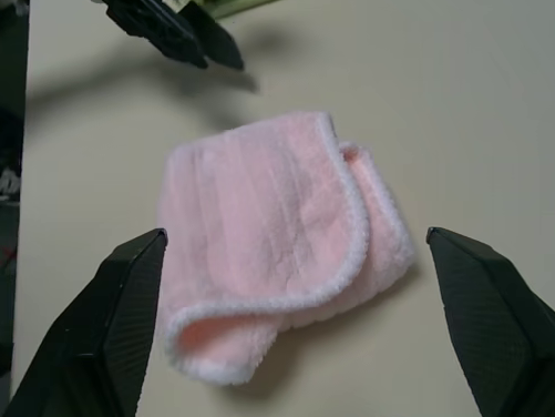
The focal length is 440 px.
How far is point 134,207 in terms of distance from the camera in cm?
32.9

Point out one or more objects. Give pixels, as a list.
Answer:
- towel (268, 241)

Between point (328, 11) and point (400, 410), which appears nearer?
point (400, 410)

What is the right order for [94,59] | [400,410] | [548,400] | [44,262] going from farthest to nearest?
[94,59], [44,262], [400,410], [548,400]

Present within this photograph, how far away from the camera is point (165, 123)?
1.216 feet

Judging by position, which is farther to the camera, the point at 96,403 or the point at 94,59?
the point at 94,59

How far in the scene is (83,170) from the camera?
0.353 m

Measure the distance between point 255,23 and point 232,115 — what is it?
0.403 feet

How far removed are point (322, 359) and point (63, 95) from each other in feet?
1.113

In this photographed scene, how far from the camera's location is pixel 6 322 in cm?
35.9

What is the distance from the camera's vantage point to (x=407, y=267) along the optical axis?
0.253m

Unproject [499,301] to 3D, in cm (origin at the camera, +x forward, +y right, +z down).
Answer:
(8.5, 4.3, 1.8)

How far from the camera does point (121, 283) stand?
0.093 m

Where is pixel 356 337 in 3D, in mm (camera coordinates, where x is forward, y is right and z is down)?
(247, 44, 73)

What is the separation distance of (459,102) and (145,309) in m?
0.286

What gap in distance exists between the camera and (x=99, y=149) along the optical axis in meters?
0.365

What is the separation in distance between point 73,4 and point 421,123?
0.428 meters

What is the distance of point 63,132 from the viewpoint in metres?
0.379
